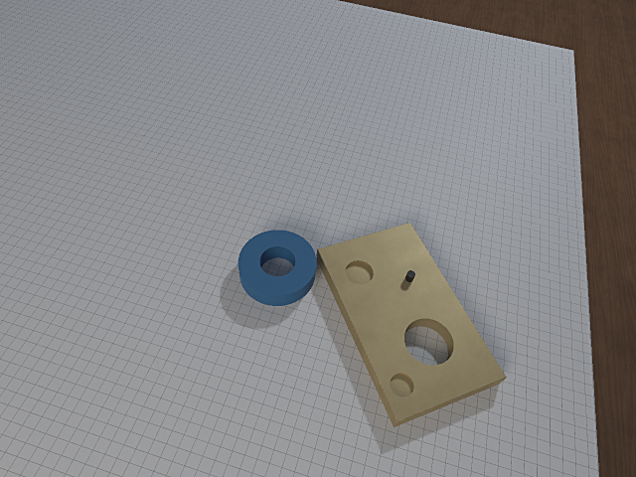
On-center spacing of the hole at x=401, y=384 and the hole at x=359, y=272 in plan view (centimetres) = 11
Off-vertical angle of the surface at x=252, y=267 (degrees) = 90
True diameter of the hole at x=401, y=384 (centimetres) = 2
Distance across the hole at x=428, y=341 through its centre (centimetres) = 4
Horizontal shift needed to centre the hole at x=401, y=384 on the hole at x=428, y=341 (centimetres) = 5
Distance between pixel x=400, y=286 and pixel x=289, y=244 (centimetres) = 11
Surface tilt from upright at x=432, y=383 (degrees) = 90
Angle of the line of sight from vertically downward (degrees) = 36
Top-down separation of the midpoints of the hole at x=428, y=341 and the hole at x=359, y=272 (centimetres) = 8
